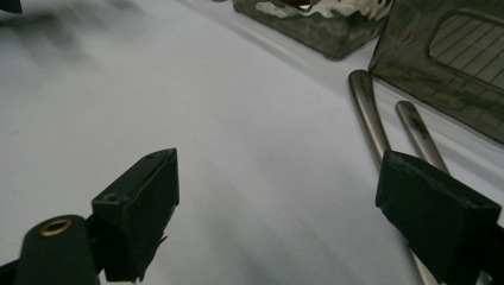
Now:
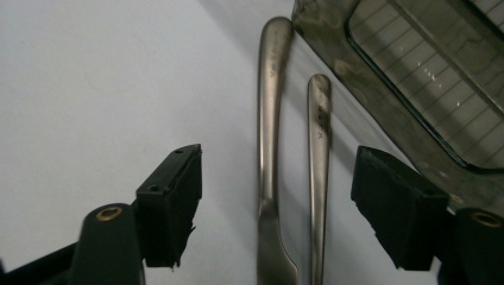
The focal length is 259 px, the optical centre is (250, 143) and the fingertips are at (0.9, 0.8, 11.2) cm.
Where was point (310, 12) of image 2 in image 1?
[388, 56]
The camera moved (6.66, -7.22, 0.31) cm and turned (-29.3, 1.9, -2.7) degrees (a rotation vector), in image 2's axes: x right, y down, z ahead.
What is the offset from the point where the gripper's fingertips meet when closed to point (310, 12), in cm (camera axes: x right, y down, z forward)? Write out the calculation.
Same point in image 1: (388, 56)
Lens distortion: small
With the camera's turn undone = (388, 56) rotated by (29.3, -1.9, 2.7) degrees = (438, -127)
Parallax in y = -127 - 12 = -139 px
Pixels from centre = -127 - 143 = -270 px
Depth = (focal length * move down - pixels from centre * move ahead) / parallax = (259 * (-7.22) - (-270) * 0.31) / (-139) = (-1869.98 - (-83.7)) / (-139) = -1786.28 / (-139) = 12.9 cm
Right of the camera = (x - centre x) * depth / focal length = (310 - 250) * 12.9 / 259 = 3.0 cm
Down from the camera = (y - centre y) * depth / focal length = (12 - 143) * 12.9 / 259 = -6.5 cm
Offset = (right, down, depth) - fingertips = (3.0, -6.5, 12.9) - (0.9, 0.8, 11.2) = (2.1, -7.3, 1.7) cm
Between the fingers? no
